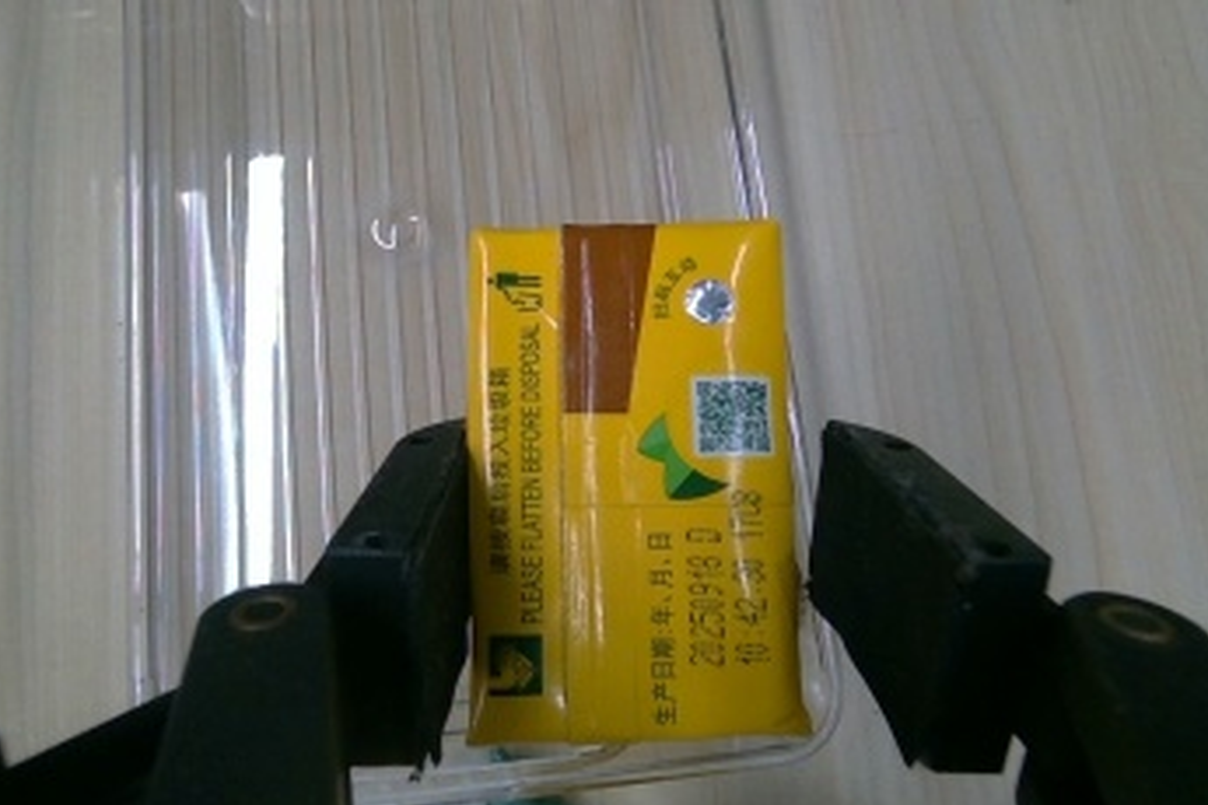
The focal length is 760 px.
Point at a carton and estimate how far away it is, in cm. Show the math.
Location: (632, 484)
Opposite edges: (627, 224), (641, 741)
Span in pixels = √((641 - 627)² + (741 - 224)²) = 517 px
True span ≈ 5.2 cm
Depth = focal length · true span / span in pixels = 760 · 5.2 / 517 = 7.6 cm
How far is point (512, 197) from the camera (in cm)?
21.8
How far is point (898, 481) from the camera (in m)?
0.076
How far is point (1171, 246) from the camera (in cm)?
22.0
